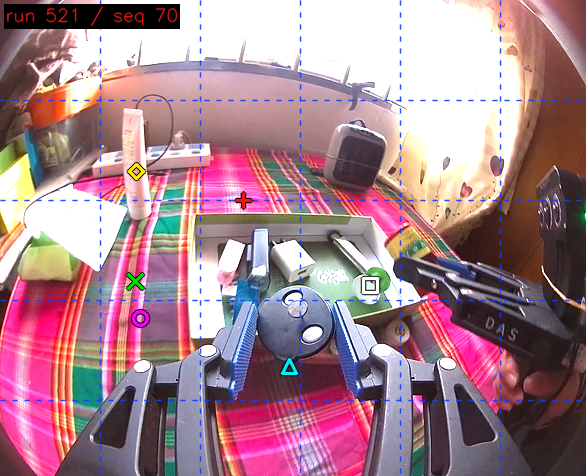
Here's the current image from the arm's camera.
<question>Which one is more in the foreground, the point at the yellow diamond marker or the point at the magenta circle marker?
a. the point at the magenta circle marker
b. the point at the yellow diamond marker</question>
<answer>a</answer>
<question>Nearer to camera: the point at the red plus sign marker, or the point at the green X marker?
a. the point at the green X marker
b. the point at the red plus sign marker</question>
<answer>a</answer>
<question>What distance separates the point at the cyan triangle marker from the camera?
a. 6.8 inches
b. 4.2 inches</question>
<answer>a</answer>
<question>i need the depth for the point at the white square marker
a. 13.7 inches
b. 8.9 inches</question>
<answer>b</answer>
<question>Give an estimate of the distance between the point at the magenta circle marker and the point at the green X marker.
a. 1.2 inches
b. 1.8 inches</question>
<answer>b</answer>
